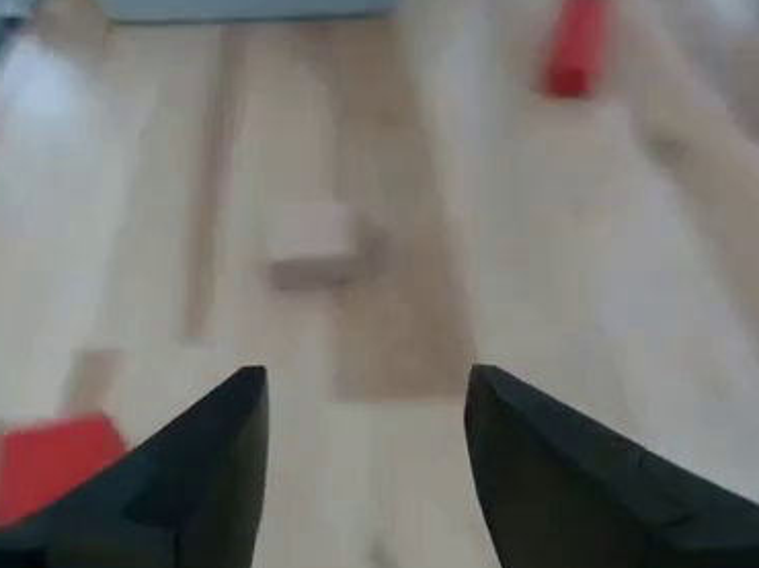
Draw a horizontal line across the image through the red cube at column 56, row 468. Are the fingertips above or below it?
above
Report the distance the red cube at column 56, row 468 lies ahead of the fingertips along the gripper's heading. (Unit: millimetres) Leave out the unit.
48
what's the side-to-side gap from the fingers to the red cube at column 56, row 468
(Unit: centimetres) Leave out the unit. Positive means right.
-7.7
